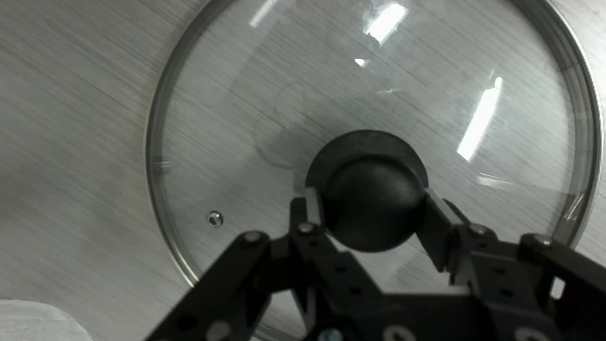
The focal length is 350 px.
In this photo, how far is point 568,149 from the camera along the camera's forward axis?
0.192 meters

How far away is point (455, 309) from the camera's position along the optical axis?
91mm

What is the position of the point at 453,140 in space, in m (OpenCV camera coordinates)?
(0.084, -0.018, 0.197)

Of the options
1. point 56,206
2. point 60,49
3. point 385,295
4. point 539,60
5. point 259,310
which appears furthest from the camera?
point 56,206

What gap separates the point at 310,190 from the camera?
0.161 meters

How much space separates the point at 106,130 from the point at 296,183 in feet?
0.398

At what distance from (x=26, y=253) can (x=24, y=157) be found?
0.069m

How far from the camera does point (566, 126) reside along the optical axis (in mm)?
189

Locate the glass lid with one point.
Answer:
(227,142)

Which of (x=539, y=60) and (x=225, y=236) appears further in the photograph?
(x=225, y=236)

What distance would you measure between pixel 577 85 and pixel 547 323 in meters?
0.161

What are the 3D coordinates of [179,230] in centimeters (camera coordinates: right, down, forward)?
(-8.1, 3.8, 22.6)

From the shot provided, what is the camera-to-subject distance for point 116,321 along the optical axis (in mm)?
249

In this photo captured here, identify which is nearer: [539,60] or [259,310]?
[259,310]

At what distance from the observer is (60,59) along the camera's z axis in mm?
206

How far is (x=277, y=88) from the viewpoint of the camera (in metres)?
0.198

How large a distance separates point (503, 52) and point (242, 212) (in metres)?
0.173

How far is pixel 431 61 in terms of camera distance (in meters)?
0.187
